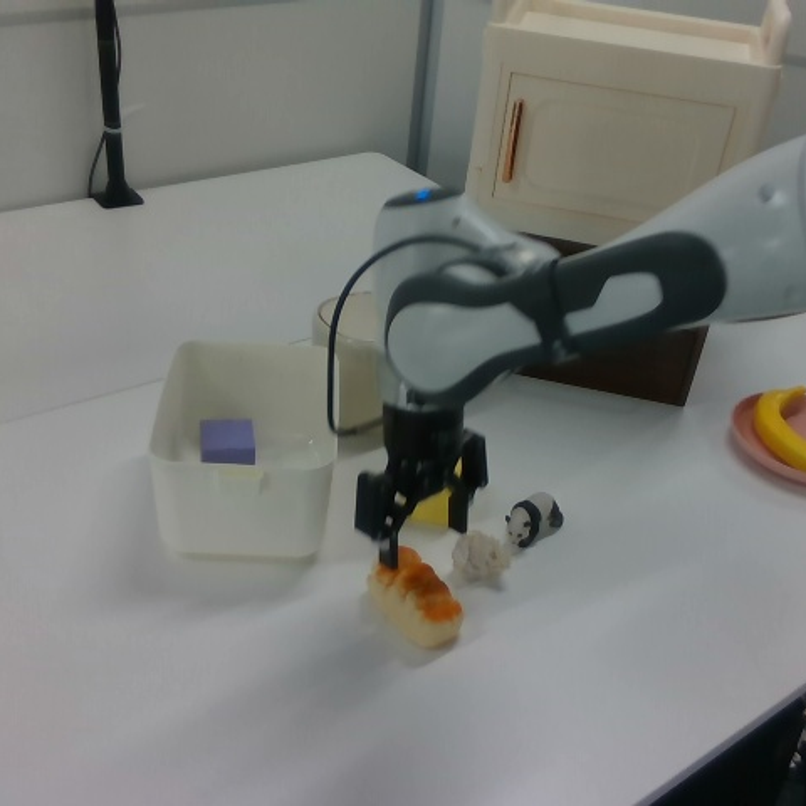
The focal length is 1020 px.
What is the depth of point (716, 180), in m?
0.661
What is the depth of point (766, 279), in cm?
63.0
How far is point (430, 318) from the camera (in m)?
0.722
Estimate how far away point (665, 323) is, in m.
0.648
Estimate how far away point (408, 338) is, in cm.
73.3
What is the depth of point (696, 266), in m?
0.628
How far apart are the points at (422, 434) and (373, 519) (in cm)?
9.0
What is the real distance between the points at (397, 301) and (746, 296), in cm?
24.4
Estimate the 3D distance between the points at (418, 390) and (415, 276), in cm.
12.0
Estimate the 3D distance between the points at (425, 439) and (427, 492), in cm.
7.4
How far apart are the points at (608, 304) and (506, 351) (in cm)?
8.2
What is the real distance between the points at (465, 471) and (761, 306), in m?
0.420
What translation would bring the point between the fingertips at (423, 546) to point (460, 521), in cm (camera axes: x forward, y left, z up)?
1.5, -3.7, 2.3
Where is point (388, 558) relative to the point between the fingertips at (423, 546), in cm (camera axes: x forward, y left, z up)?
-4.0, 3.4, -0.5
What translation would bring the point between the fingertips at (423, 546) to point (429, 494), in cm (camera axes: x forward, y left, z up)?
-3.8, -0.4, 5.4
